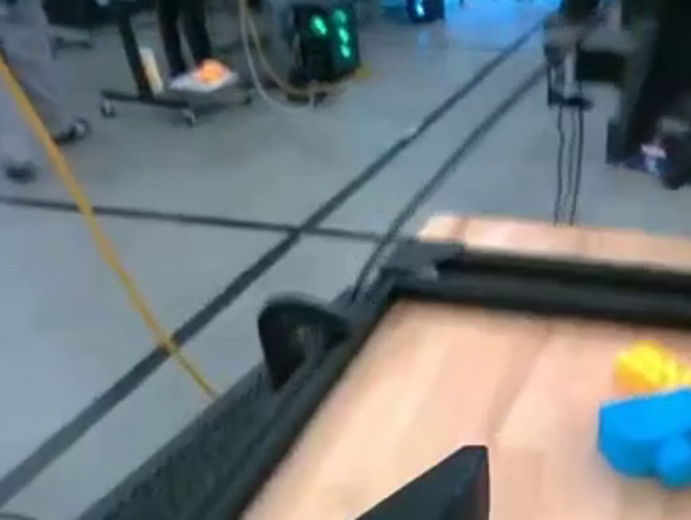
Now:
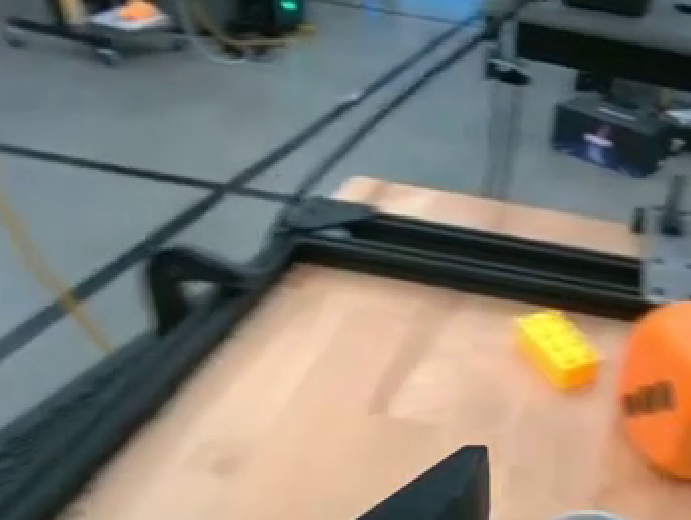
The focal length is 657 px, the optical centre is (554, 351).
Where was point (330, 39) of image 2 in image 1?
[384, 78]
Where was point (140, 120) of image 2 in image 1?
[221, 172]
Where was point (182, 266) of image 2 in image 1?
[291, 314]
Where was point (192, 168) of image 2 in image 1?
[270, 214]
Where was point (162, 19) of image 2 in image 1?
[232, 76]
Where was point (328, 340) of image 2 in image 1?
[433, 376]
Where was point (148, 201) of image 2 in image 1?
[236, 248]
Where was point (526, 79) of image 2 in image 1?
[589, 103]
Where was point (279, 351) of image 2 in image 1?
[389, 389]
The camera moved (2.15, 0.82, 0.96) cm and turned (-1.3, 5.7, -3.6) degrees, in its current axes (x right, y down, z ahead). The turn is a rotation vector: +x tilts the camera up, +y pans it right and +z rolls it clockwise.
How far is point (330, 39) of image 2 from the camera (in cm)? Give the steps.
Same point in image 1: (384, 78)
Lens distortion: small
Corrected for the turn = (384, 78) rotated by (1.3, -5.7, 3.6) degrees = (329, 39)
Disparity in x = 329 - 330 = -1 px, too small to triangulate
Depth by eye: about 436.2 cm
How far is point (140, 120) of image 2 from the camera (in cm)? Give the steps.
Same point in image 1: (221, 172)
Lens distortion: small
Corrected for the turn = (221, 172) rotated by (1.3, -5.7, 3.6) degrees = (145, 121)
Disparity in x = 145 - 140 = 5 px, too small to triangulate
Depth by eye: about 289.7 cm
